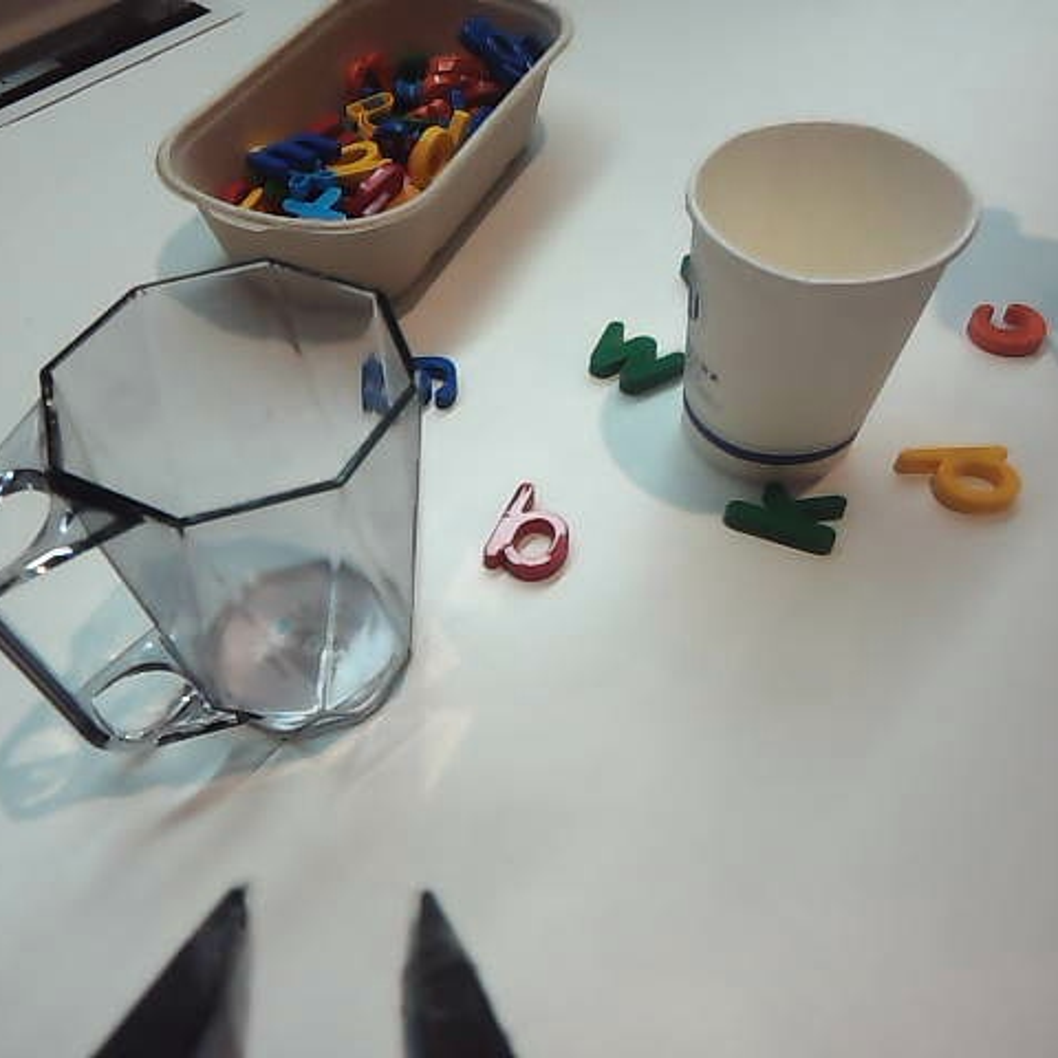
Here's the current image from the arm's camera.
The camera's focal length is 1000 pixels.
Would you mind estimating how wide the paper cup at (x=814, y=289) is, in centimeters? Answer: approximately 6.6 centimeters
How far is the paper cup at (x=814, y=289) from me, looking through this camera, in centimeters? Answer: approximately 24.7 centimeters
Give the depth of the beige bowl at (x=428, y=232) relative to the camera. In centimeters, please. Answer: approximately 36.3 centimeters
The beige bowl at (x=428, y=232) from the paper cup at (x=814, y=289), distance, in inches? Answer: approximately 6.2 inches
